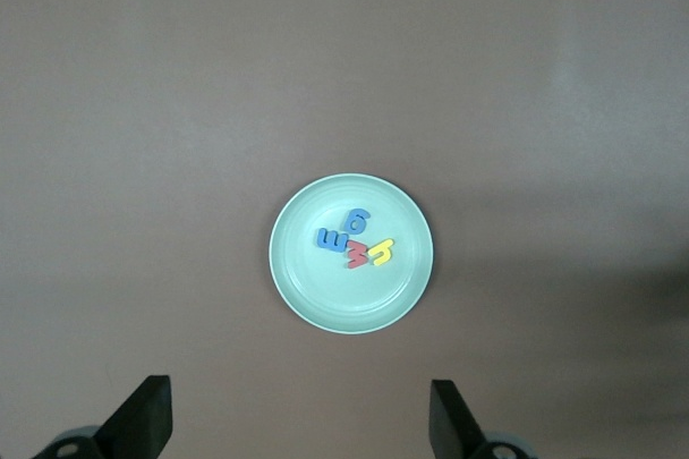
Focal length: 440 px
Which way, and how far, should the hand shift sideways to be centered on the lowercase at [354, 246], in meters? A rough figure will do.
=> 0.04 meters to the right
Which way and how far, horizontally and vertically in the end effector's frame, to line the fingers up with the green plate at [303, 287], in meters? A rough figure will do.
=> 0.02 meters to the left, then 0.04 meters down
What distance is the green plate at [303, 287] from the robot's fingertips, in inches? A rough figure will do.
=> ~16 inches
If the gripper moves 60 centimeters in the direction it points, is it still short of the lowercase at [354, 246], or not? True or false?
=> false
